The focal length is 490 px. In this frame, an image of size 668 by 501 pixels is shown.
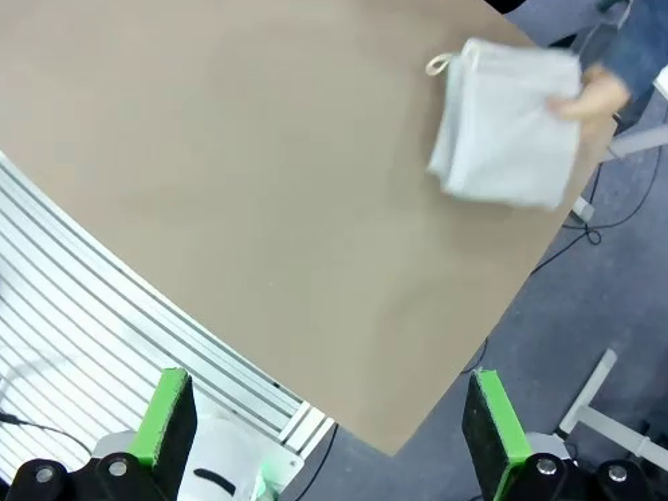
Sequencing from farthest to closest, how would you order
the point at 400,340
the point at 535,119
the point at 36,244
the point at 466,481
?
1. the point at 466,481
2. the point at 36,244
3. the point at 400,340
4. the point at 535,119

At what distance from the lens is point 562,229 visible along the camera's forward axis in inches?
62.59

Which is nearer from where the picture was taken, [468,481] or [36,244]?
[36,244]

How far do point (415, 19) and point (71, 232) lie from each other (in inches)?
24.32

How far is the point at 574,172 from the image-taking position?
642mm

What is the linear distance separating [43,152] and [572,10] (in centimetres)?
186.3

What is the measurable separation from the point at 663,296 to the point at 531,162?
1559mm

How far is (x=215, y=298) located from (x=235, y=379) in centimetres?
20.0

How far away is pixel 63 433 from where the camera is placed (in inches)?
27.78

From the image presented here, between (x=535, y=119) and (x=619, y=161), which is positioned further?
(x=619, y=161)

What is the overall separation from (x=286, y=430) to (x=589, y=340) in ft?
4.392

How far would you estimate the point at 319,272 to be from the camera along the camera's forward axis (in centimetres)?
60.5

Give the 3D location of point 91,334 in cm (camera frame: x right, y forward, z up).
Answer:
(-39.1, 71.1, -13.7)

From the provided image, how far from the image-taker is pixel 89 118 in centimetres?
57.4

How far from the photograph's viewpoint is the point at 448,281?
0.621 m

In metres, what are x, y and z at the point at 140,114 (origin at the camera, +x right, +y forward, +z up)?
(-0.253, 0.581, 0.176)

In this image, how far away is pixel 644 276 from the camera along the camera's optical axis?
163.0 centimetres

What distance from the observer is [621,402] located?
1623mm

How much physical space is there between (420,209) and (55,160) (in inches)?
19.37

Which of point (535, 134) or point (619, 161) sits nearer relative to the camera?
point (535, 134)

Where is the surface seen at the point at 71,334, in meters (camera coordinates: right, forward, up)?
(-0.429, 0.707, -0.139)

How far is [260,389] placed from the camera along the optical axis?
73.7cm

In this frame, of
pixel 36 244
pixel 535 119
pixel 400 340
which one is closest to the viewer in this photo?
pixel 535 119
